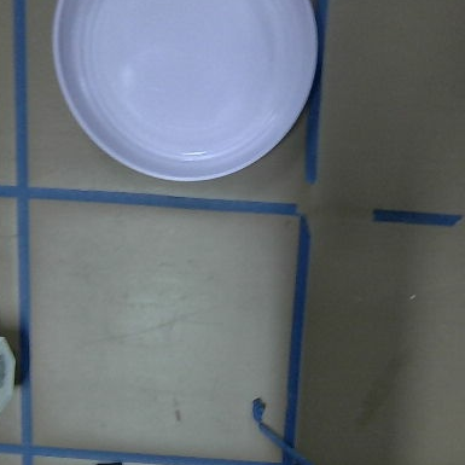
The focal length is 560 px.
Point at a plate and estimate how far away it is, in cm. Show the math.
Pixel: (186, 70)
Endpoints: (58, 77), (313, 77)
Apparent span = 313 - 58 = 255 px
Actual span ≈ 19.6 cm
Distance = focal length · actual span / apparent span = 560 · 19.6 / 255 = 43.0 cm
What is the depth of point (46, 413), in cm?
51.0
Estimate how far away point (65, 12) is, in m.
0.426
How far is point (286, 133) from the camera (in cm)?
45.8
